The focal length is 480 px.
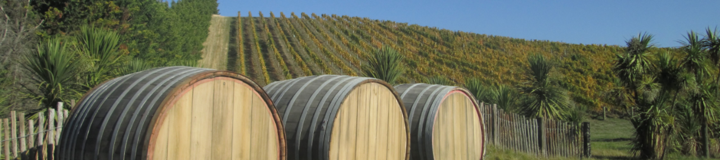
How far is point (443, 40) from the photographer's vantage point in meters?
59.5

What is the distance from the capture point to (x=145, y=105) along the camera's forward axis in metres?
3.23

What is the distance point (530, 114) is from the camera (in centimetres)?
1466

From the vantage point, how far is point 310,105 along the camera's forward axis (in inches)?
187

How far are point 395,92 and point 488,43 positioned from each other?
176ft

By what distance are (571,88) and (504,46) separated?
20430 millimetres

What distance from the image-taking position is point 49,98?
646cm

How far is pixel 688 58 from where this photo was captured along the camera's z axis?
12.7 meters

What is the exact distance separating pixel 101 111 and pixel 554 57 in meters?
47.9

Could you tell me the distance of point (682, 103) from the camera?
42.4 feet

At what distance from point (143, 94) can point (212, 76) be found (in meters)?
0.49

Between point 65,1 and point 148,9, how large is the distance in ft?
29.9

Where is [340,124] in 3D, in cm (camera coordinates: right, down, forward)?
(-20, 45, 480)

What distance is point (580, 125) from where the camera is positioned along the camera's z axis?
1387cm

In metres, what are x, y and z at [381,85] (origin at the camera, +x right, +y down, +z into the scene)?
(0.25, 0.06, 5.46)

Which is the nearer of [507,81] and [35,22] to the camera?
[35,22]

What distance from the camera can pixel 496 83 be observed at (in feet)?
127

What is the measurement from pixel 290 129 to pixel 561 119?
12.2 meters

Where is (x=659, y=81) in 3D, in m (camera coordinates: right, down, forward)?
(7.95, 0.04, 12.62)

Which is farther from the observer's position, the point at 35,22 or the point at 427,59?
the point at 427,59

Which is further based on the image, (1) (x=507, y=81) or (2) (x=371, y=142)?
(1) (x=507, y=81)

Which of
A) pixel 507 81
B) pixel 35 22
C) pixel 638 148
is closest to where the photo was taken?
pixel 638 148

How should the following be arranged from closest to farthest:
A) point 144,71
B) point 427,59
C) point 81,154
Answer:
1. point 81,154
2. point 144,71
3. point 427,59
